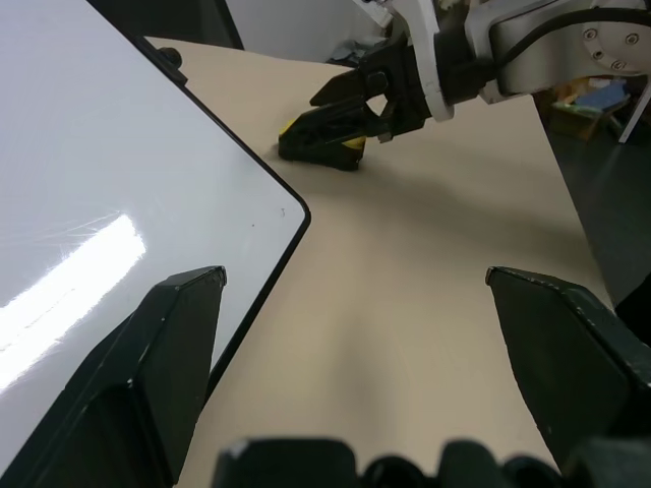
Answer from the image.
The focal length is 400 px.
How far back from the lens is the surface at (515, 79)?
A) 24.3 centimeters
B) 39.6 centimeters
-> A
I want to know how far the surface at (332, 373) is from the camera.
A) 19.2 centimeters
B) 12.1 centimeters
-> A
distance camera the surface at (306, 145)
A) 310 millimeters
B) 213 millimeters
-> A
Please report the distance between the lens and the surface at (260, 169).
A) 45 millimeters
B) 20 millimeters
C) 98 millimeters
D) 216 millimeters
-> D
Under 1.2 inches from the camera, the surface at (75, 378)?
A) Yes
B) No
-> B
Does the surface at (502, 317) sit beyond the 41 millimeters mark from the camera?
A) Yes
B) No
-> A
